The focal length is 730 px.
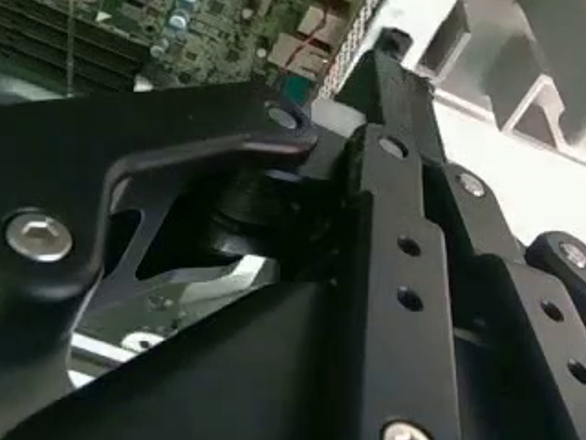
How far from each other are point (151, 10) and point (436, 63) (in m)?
0.14

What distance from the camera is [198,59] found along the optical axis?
1.212 feet

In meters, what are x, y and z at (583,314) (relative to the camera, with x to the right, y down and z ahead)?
(0.043, 0.014, 0.107)

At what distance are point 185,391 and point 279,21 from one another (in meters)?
0.30

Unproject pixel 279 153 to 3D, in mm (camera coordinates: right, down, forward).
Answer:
(-2, -10, 105)

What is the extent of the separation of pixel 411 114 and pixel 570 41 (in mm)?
162

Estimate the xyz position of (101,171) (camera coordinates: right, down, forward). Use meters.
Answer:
(-0.022, -0.006, 0.085)

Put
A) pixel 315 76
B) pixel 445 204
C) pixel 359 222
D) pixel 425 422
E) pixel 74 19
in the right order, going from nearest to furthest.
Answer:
pixel 425 422
pixel 359 222
pixel 445 204
pixel 315 76
pixel 74 19

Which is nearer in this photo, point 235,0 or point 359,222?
point 359,222

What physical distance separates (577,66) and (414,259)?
0.640ft

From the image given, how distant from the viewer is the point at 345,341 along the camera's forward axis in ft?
0.25

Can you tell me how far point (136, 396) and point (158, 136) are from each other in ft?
0.12

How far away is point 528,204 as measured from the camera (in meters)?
0.43

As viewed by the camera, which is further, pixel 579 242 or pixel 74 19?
pixel 74 19

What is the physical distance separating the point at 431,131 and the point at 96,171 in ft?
0.24

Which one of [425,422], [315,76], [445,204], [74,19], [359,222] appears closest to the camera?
[425,422]

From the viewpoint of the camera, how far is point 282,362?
7.9 centimetres

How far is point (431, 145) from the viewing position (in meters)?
0.13

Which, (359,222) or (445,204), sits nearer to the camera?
(359,222)

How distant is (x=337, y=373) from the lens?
0.241 feet

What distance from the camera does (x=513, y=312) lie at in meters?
0.09

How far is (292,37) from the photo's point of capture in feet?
1.07

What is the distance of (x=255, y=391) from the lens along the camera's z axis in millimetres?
74
